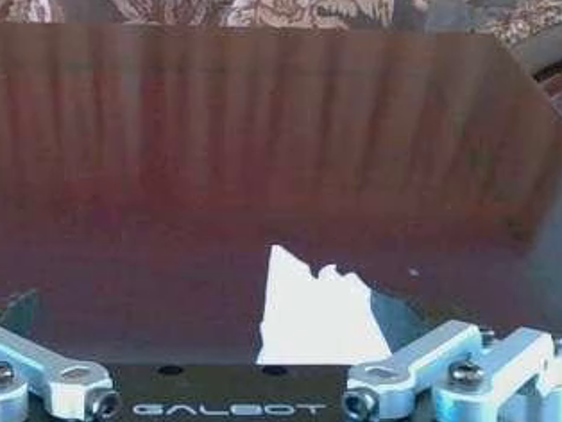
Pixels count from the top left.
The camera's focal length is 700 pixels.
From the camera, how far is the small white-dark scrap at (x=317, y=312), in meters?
around 0.286 m
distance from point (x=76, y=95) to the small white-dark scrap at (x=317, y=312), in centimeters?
around 20.8 cm
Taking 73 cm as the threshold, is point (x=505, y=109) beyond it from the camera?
no
